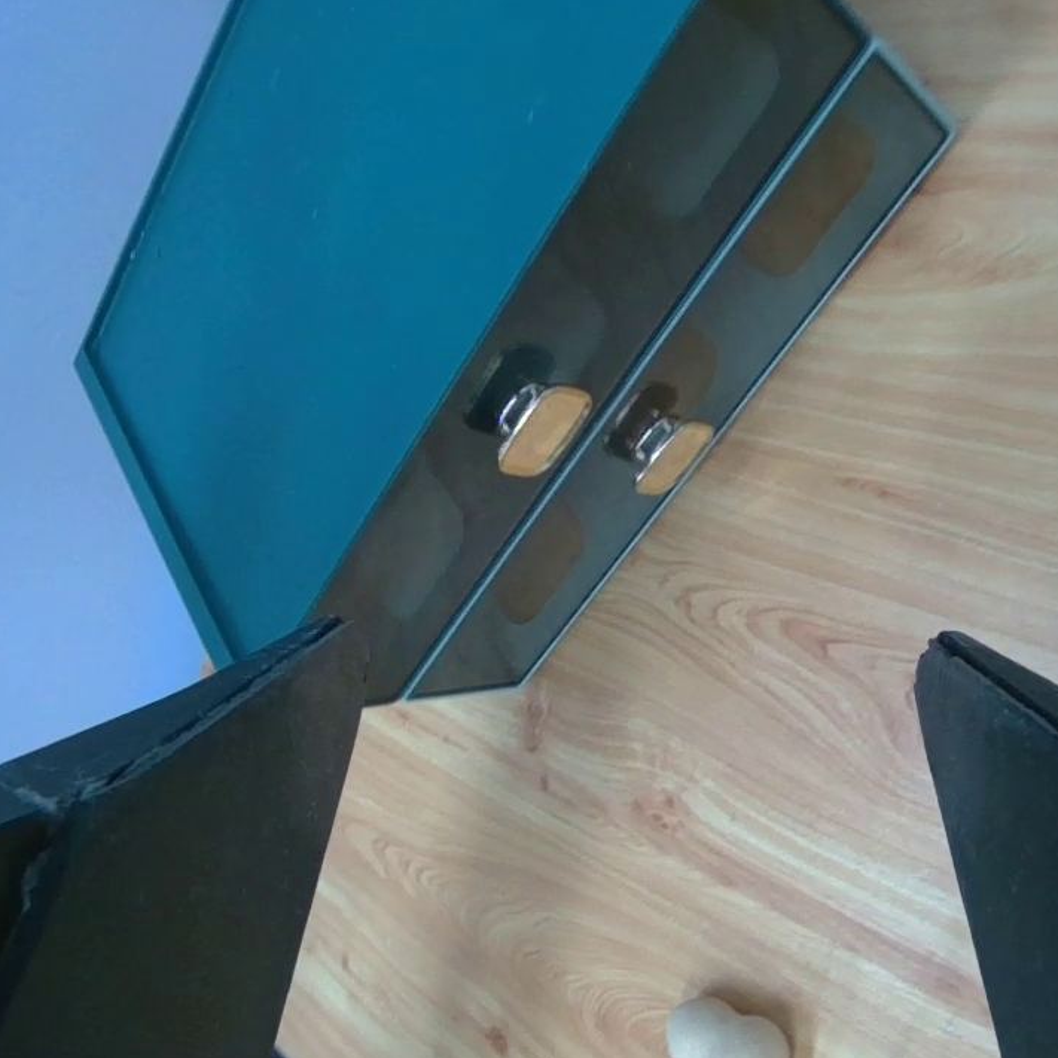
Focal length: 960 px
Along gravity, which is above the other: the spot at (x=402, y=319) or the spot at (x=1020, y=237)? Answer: spot at (x=402, y=319)
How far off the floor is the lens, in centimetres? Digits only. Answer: 36.9
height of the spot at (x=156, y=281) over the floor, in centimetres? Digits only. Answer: 15.9
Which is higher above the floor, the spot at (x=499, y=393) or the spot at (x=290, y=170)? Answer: spot at (x=290, y=170)
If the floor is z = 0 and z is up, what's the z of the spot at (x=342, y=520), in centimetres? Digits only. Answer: 15.9
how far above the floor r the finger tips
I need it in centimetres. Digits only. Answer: 24.9
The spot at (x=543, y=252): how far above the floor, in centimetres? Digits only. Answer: 15.5
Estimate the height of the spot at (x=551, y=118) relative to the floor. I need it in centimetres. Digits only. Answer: 15.8
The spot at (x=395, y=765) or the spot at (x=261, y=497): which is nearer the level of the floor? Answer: spot at (x=395, y=765)
